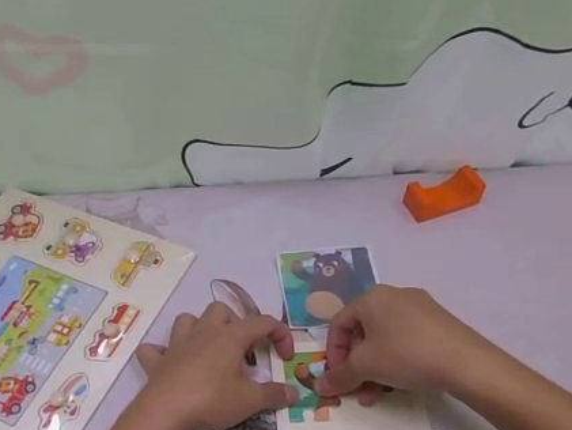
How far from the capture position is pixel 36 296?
1.827ft

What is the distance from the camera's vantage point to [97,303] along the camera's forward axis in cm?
55.3

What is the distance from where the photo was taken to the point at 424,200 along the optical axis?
0.612 m

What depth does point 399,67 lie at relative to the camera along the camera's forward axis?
0.515 meters

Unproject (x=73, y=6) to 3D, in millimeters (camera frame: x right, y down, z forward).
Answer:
(-148, -161, 444)

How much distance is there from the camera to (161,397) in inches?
15.67

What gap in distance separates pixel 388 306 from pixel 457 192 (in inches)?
7.51

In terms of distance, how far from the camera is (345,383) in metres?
0.494

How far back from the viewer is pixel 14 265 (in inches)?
22.75

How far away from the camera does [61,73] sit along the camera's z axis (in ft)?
1.636

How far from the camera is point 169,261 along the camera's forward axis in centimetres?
58.0

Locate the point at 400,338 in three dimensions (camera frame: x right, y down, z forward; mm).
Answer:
(73, 89, 440)

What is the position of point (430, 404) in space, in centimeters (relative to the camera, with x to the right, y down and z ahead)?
(10.4, 15.5, 49.8)
